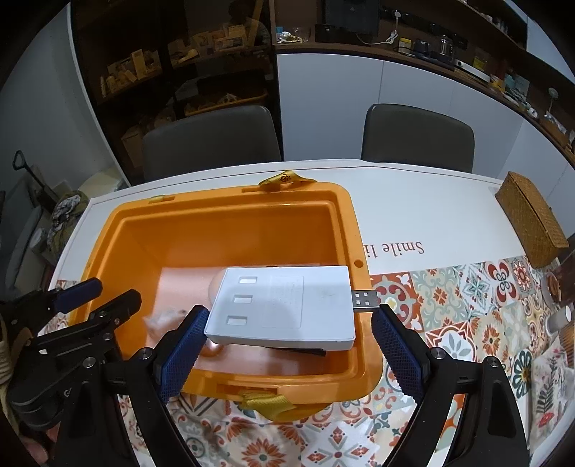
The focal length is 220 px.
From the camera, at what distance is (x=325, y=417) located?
8.21 inches

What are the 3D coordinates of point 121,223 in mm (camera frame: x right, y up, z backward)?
(-219, 32, -225)

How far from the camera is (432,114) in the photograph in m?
0.414

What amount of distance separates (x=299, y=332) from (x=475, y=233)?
47.2 centimetres

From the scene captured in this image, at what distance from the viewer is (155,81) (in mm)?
892

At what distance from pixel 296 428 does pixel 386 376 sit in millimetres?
131

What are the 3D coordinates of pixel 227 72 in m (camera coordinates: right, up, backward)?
(-0.340, 0.937, -0.874)

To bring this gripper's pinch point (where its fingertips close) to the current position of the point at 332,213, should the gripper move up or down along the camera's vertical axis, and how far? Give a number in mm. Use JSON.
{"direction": "up", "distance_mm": 70}

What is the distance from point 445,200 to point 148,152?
75.3 centimetres

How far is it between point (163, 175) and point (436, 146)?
74.6cm

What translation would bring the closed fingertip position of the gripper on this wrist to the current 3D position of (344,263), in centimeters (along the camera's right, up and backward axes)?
(4.3, 2.4, -5.0)

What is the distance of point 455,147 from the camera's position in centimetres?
44.8

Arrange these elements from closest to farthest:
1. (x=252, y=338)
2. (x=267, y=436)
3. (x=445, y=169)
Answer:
(x=252, y=338) → (x=267, y=436) → (x=445, y=169)

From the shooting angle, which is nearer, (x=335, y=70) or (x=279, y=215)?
(x=279, y=215)

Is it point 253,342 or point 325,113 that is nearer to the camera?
point 253,342

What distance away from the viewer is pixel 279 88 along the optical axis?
2.078 feet

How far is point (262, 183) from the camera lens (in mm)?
208

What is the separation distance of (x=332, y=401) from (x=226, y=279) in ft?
0.328

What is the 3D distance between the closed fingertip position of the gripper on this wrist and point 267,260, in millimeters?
182

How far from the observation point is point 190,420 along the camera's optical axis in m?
0.202

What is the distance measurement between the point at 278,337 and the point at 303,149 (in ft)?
2.885

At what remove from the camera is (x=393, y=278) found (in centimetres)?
31.1

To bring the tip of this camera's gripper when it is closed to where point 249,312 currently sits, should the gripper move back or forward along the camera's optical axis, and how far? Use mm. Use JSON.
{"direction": "back", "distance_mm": 20}

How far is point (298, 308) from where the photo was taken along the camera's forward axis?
0.358 feet

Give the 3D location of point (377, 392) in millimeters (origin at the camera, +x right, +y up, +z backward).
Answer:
(109, -182, -221)

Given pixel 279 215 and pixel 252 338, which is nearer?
pixel 252 338

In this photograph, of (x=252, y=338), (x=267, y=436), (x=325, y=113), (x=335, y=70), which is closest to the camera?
(x=252, y=338)
